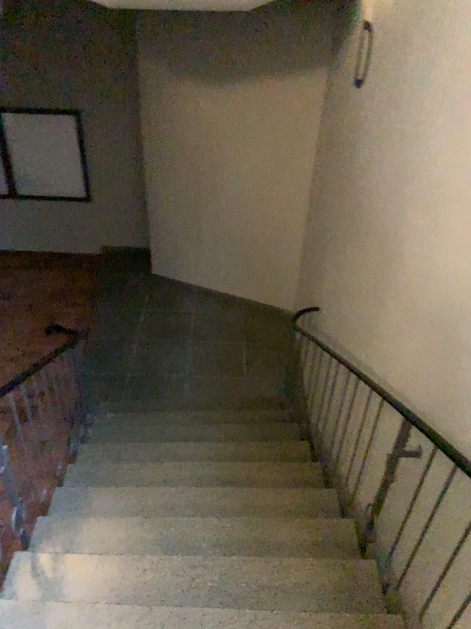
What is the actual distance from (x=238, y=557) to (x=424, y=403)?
111 centimetres

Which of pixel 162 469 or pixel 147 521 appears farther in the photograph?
pixel 162 469

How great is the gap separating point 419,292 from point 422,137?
2.27 ft

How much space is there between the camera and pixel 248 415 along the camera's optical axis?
177 inches

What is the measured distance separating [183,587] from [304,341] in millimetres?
2615

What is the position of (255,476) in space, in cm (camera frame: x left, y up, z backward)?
(-13, -103, -320)

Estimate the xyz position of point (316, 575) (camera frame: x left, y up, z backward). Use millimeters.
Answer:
(-363, -1183, -2316)

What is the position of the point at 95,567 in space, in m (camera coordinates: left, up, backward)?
(0.61, -1.14, -2.29)

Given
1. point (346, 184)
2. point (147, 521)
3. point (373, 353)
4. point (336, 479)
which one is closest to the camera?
point (147, 521)

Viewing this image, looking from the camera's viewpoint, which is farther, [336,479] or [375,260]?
[336,479]

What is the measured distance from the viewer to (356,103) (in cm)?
346

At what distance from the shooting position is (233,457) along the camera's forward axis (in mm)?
3496

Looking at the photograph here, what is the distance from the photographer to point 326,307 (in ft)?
13.1

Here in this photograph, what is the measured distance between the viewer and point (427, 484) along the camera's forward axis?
2.10 metres

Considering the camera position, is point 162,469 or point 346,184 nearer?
point 162,469

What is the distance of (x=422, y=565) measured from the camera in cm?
208

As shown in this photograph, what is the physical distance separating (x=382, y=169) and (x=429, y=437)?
4.80 feet

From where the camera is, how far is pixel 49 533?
2.52 m

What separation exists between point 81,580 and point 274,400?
298 centimetres

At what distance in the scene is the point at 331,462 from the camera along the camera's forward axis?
3502mm

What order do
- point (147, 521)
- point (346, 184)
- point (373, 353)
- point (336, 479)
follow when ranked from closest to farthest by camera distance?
point (147, 521) < point (373, 353) < point (336, 479) < point (346, 184)

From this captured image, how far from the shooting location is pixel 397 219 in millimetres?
2580

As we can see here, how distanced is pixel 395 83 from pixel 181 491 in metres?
2.50
